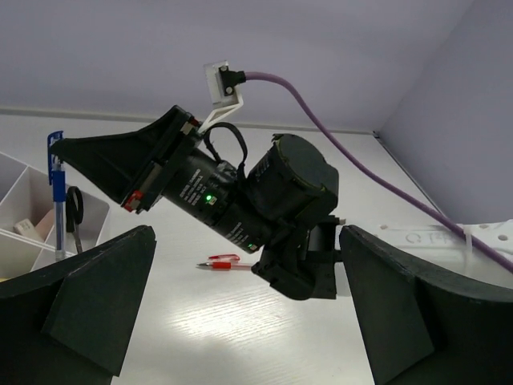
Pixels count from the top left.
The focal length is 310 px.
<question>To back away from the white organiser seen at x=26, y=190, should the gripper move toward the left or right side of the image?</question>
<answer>Right.</answer>
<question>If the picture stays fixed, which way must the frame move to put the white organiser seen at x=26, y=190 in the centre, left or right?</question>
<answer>Left.</answer>
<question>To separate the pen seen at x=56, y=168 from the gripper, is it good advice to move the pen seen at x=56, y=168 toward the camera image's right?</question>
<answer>No.</answer>
